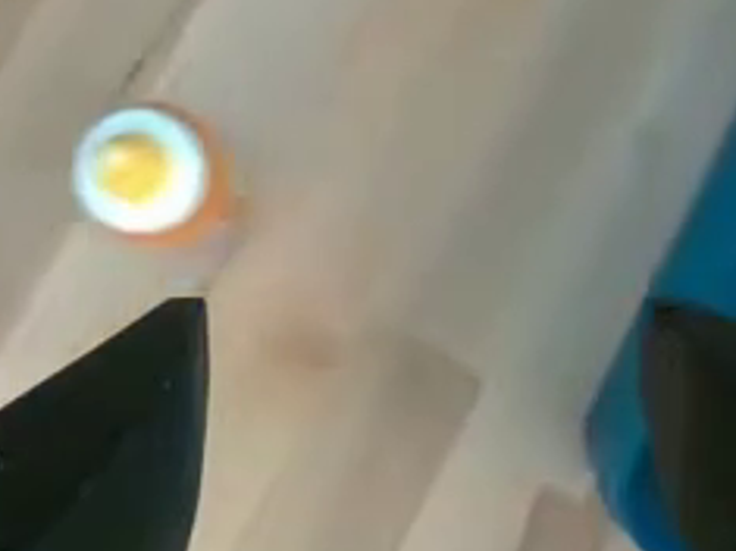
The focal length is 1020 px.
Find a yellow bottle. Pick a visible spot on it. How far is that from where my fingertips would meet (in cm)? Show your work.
Where the fingertips would meet: at (444, 356), depth ~ 10.9 cm
Yellow bottle: at (139, 173), depth ~ 21.5 cm
Ahead = object depth - fingertip depth = 21.5 - 10.9 = 10.6 cm
Right of the fingertips ~ -5.4 cm
Down from the fingertips ~ -2.0 cm
Total distance = sqrt(ahead**2 + right**2 + down**2) = sqrt(10.6**2 + (-5.4)**2 + (-2.0)**2) = 12.1 cm
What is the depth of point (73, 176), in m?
0.31
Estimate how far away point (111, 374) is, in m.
0.09
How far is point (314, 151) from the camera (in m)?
0.32
